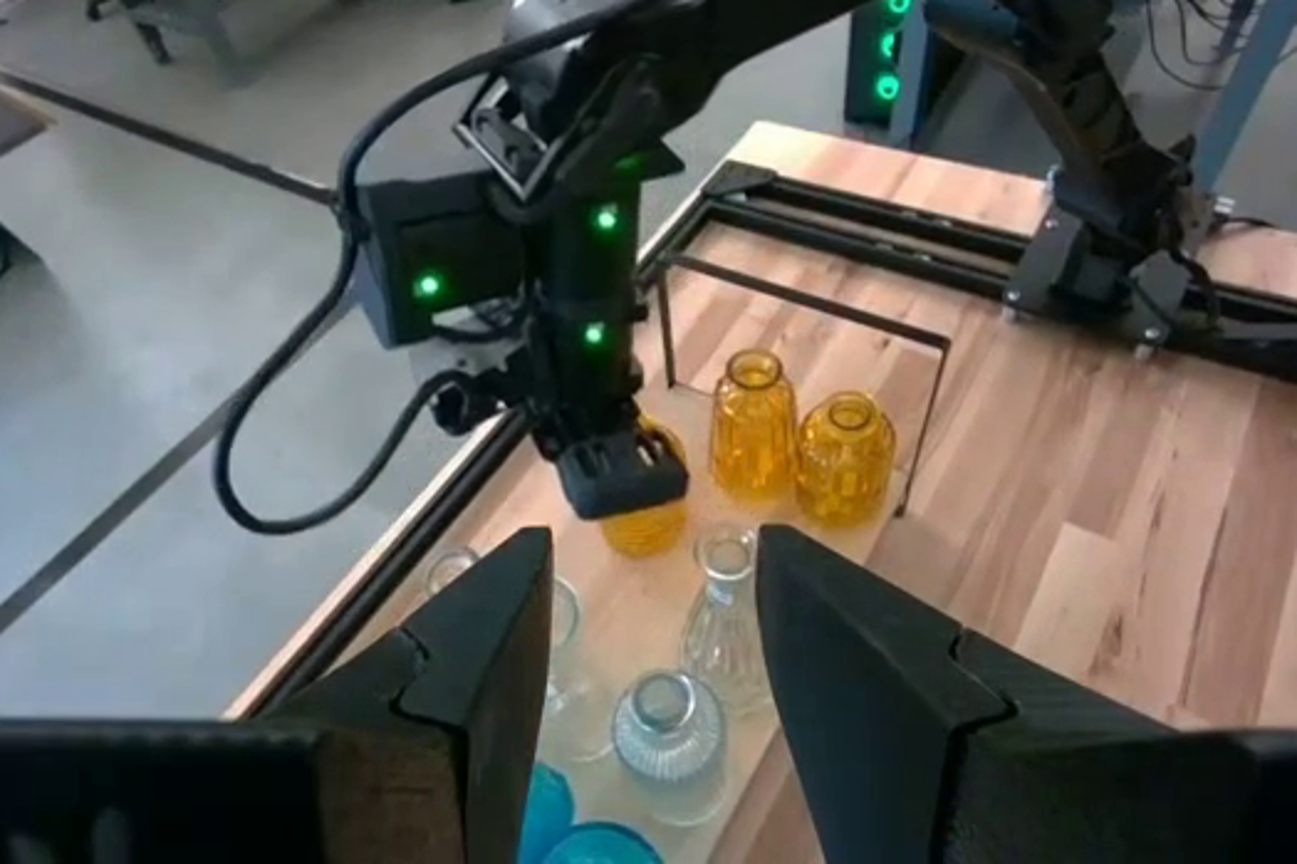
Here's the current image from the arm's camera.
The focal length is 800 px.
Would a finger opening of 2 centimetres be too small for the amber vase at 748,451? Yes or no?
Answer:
yes
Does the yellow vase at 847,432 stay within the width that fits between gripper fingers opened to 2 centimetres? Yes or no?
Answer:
no
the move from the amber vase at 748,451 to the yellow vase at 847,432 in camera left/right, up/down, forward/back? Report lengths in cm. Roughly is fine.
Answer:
5 to the right, 1 up, 5 back
